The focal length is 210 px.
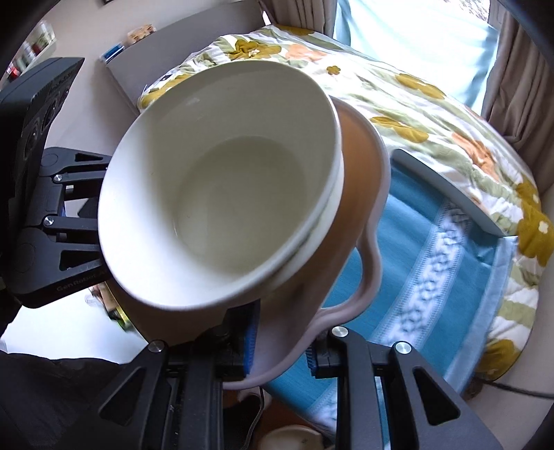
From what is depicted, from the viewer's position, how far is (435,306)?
7.87 inches

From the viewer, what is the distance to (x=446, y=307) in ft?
0.644

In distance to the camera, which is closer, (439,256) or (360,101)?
(439,256)

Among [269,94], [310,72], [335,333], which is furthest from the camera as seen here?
[310,72]

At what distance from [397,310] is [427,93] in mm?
944

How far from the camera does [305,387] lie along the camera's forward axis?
18.7 cm

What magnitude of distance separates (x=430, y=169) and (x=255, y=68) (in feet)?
1.034

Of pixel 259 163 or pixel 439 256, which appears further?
pixel 439 256

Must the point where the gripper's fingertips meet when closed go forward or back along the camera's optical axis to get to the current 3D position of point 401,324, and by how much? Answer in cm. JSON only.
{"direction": "forward", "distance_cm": 7.0}

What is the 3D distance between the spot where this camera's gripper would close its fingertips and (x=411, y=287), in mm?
182

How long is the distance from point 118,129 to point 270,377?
129.2cm

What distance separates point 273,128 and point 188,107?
2.10 inches

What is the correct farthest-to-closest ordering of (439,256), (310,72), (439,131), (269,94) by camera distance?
(310,72) > (439,131) > (439,256) > (269,94)

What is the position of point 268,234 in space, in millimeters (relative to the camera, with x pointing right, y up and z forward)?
(-4, 1, 98)

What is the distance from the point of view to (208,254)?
3.99 inches

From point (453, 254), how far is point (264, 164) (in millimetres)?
280

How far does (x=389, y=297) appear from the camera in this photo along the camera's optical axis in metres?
0.215

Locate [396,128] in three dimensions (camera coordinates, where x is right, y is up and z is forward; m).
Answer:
(0.346, 0.319, 0.498)

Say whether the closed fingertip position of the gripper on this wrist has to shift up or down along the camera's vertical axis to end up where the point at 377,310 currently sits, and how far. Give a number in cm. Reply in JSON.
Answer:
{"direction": "down", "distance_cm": 4.7}

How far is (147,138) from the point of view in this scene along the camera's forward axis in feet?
0.302

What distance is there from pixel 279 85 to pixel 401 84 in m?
0.954

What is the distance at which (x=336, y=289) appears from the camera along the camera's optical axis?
227 mm

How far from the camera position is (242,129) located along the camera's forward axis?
0.116 m

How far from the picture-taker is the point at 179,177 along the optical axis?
0.114 meters

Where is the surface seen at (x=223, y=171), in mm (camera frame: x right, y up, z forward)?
(-31, 37, 114)

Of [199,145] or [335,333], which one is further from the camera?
[199,145]

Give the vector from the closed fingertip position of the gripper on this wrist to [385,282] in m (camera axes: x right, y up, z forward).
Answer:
(0.123, -0.017, 0.093)
